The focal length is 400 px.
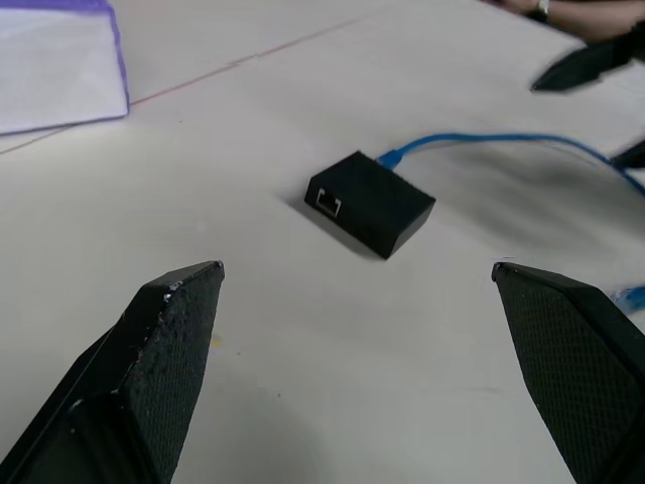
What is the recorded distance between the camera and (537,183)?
0.920 ft

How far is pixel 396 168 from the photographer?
10.03 inches

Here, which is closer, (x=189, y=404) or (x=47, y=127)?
(x=189, y=404)

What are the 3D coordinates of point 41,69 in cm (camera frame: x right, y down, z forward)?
(-14.2, -8.8, 19.8)

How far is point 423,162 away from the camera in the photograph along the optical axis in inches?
10.42

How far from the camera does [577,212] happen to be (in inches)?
10.48

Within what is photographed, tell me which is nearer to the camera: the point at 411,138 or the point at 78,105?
the point at 78,105

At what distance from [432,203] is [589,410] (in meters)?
0.158

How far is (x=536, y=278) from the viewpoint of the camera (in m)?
0.084

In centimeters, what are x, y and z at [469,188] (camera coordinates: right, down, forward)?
(9.5, -3.6, 25.6)

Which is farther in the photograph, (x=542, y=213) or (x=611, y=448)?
(x=542, y=213)

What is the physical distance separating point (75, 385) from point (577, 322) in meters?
0.082

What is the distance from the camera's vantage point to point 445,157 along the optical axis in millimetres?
275

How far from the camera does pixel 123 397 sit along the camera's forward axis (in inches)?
2.21

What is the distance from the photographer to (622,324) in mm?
66

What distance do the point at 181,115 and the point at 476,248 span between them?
0.196 metres

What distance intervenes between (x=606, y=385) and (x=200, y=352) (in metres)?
0.074

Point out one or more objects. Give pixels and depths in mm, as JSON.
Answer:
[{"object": "small black box", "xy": [370, 201], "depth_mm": 203}]
